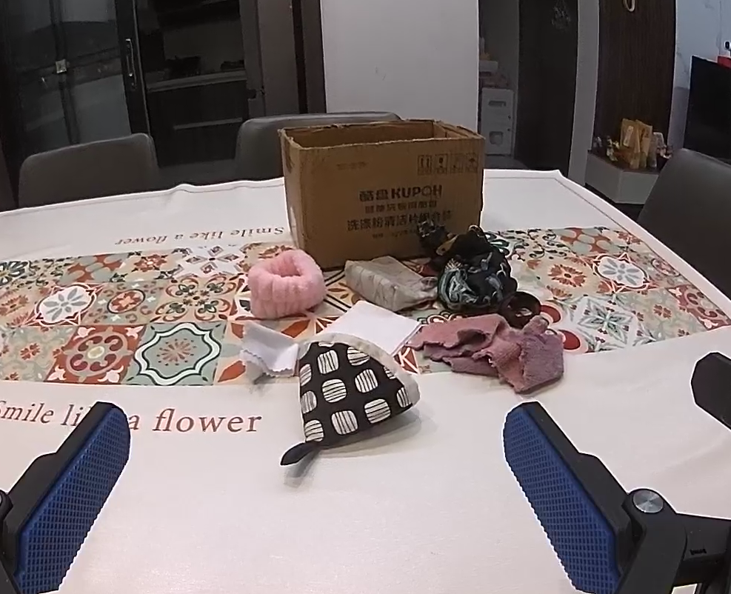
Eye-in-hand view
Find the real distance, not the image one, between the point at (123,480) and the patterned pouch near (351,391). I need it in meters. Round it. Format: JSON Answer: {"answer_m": 0.2}
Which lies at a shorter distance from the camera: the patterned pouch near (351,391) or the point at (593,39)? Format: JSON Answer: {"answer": "patterned pouch near (351,391)"}
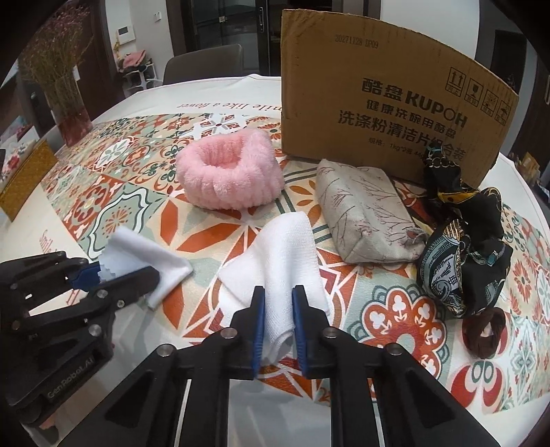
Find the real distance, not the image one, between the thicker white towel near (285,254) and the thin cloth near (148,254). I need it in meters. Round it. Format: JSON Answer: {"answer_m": 0.1}
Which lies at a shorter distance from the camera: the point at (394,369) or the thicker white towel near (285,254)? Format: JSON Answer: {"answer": "point at (394,369)"}
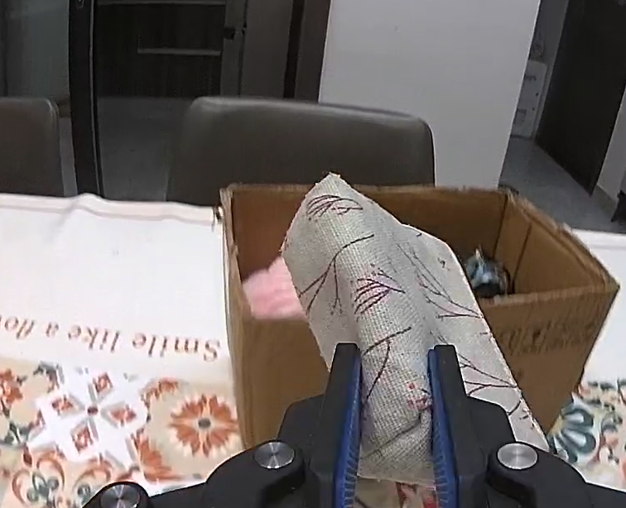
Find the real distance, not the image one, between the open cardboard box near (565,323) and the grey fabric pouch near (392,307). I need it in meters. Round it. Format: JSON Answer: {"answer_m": 0.2}
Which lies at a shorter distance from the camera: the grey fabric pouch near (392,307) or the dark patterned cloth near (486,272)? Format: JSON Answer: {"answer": "grey fabric pouch"}
